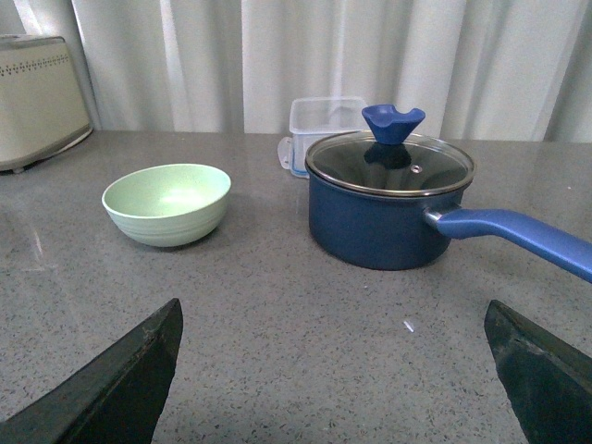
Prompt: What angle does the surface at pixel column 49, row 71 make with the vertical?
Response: About 1°

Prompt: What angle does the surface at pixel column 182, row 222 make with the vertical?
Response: About 11°

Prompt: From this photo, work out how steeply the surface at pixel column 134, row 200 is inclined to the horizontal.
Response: About 64°

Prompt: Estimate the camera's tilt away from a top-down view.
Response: About 60°

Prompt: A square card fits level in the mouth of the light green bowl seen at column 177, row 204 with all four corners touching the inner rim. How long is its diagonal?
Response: About 12.4 centimeters

